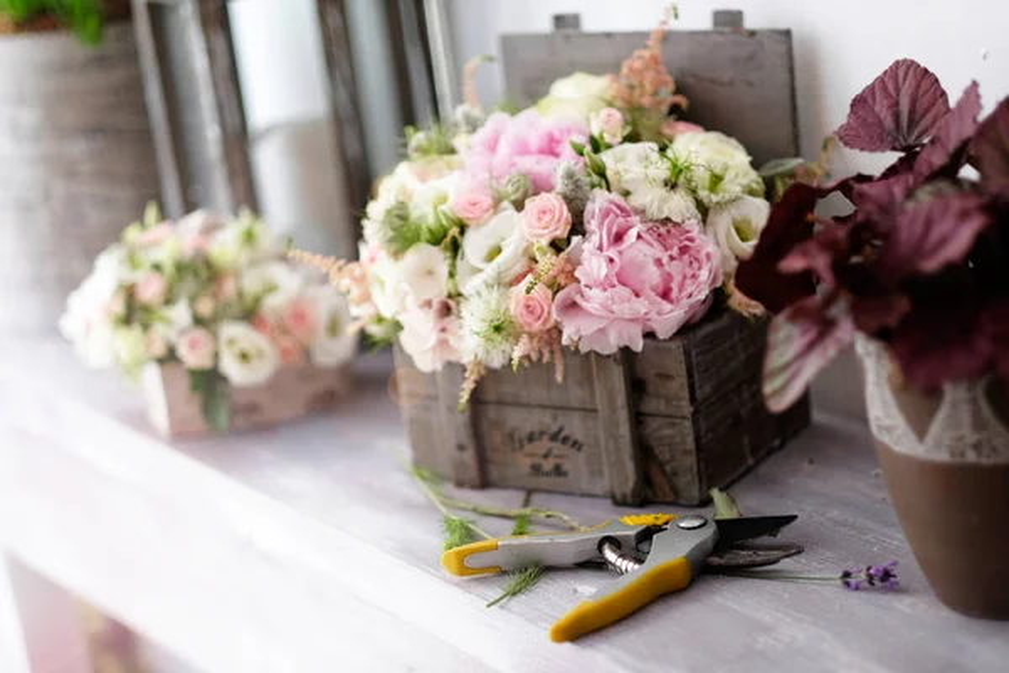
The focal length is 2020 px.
Looking through the camera, the pink flower bouquet at (557, 227) is about 122 cm away.
Measured from the camera, the wooden crate with flowers at (586, 275) is 121 cm away.
Between the point at (241, 10) and the lavender sprig at (843, 577), the one that comes first in depth is the lavender sprig at (843, 577).
In camera coordinates, the pruning shears at (631, 556) has a depth of 118 cm.
Going straight from the pruning shears at (631, 556) to the lavender sprig at (843, 577) covers 12 cm.
Between the point at (2, 217) and the point at (554, 209), the one closer to the camera is the point at (554, 209).
From where the picture was taken, the point at (688, 323) is about 125 cm away.
